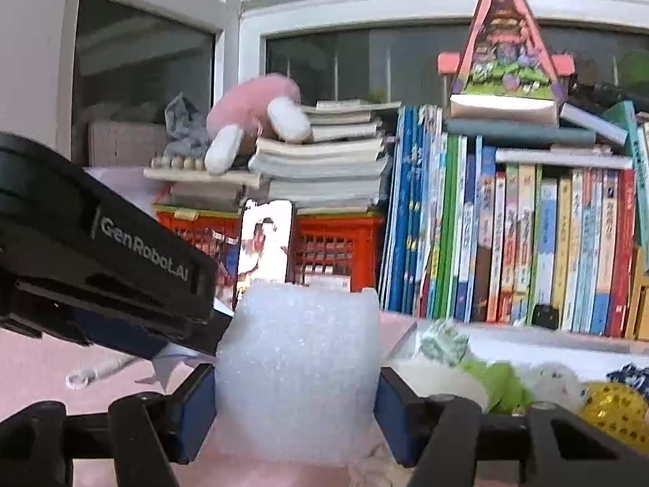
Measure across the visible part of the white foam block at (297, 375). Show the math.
Real span ≈ 5.7 cm
Opposite edges: (290, 463), (306, 286)
Span in pixels = √((306 - 290)² + (463 - 286)²) = 178 px
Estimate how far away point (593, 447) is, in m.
0.067
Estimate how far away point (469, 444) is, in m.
0.074
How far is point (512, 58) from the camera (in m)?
0.595
